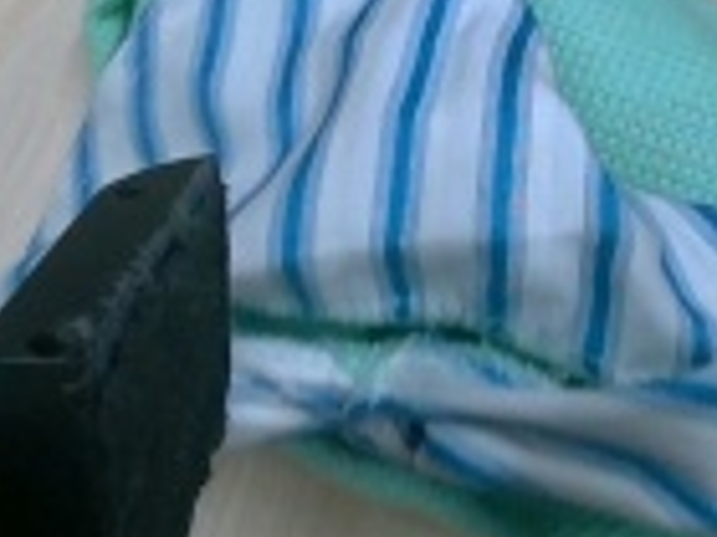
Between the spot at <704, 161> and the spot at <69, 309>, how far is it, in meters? 0.132 m
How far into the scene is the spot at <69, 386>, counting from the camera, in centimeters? 7.2 cm
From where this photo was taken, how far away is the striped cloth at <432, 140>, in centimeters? 16.6 cm
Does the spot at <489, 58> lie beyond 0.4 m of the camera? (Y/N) N
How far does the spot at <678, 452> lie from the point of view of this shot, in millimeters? 160 mm
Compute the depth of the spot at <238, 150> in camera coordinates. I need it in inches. 7.1 in
